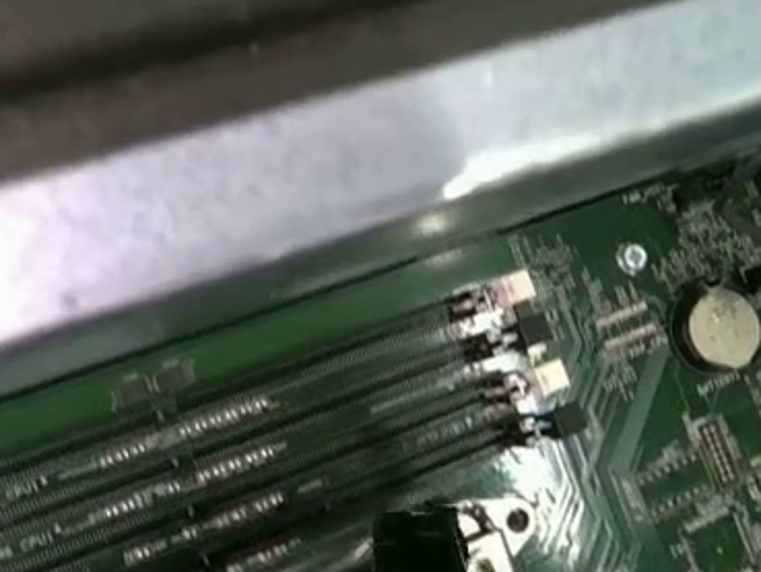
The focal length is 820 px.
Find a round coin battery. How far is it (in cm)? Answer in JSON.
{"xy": [720, 327], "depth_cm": 20.0}
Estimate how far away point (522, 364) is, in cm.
18.0
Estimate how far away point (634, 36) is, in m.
0.042
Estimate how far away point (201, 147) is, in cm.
3.6
